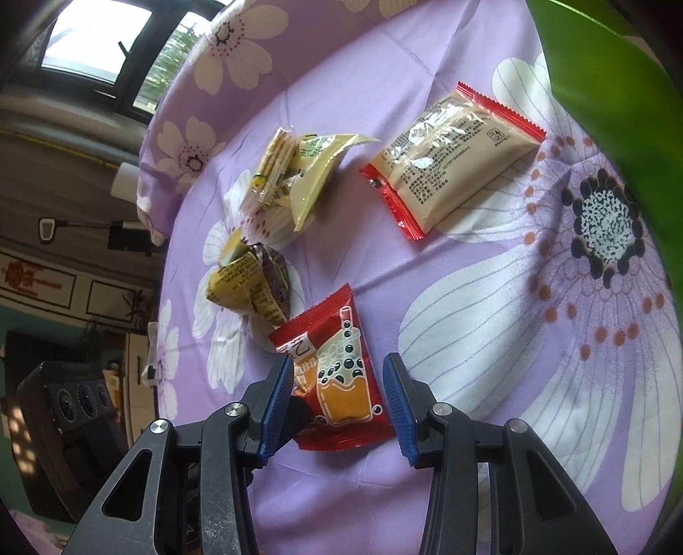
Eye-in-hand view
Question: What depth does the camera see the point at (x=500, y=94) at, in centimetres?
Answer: 10.2 cm.

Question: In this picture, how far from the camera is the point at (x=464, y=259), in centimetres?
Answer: 11.1 cm.

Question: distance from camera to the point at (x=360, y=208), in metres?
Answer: 0.160 m.

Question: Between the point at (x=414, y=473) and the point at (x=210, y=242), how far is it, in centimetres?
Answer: 33.9 cm.

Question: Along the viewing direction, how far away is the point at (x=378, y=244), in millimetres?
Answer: 145 mm.

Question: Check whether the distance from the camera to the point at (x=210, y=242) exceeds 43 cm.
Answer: Nope.

